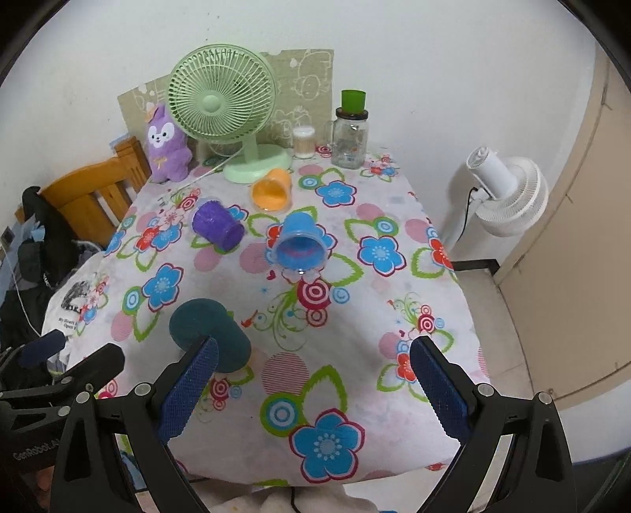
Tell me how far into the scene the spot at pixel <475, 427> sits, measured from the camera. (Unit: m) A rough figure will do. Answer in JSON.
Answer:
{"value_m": 0.05}
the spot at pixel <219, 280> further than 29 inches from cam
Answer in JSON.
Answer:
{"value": false}
